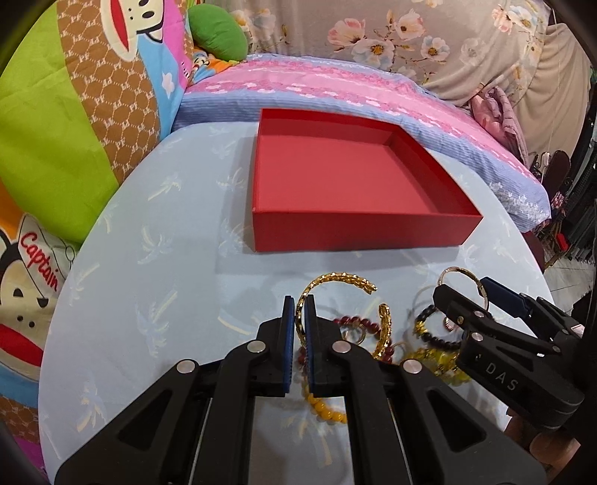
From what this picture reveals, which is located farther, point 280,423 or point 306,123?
point 306,123

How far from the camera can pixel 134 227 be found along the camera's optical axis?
196 millimetres

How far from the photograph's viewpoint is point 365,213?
16.7 centimetres

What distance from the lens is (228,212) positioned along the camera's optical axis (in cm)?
22.3

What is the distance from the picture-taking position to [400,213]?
171 mm

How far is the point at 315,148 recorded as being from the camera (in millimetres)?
325

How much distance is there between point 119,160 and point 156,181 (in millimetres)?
78

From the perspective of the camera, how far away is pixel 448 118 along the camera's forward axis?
0.60 m

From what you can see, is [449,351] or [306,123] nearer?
[449,351]

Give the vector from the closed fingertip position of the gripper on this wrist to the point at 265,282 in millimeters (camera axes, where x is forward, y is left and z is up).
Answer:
(48, 26, 3)

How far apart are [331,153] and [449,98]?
1.15m

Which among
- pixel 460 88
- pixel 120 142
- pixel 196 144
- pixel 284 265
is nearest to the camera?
pixel 284 265

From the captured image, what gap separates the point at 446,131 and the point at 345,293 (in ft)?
1.86

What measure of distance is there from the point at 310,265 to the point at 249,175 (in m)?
0.14

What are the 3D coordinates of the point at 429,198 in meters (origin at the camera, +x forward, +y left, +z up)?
(0.280, -0.183, 0.062)

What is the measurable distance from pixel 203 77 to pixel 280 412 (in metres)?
0.72

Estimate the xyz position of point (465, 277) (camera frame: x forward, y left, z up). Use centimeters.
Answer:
(20.1, -18.3, -3.8)

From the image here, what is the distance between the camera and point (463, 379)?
13.0 centimetres

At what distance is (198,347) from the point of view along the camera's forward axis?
5.45 inches

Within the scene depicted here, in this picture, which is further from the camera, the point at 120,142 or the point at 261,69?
the point at 261,69

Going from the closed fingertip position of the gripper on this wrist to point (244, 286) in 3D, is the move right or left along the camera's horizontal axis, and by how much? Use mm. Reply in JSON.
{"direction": "left", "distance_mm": 42}

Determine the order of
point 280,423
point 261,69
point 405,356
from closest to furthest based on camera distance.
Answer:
1. point 280,423
2. point 405,356
3. point 261,69

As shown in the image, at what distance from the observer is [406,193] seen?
28.0 cm

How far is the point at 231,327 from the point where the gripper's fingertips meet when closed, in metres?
0.06

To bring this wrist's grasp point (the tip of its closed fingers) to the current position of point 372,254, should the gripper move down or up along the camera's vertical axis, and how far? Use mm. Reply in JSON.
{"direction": "up", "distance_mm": 23}

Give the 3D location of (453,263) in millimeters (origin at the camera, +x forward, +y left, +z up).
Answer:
(211, -171, -24)

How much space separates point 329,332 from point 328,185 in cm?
21.2
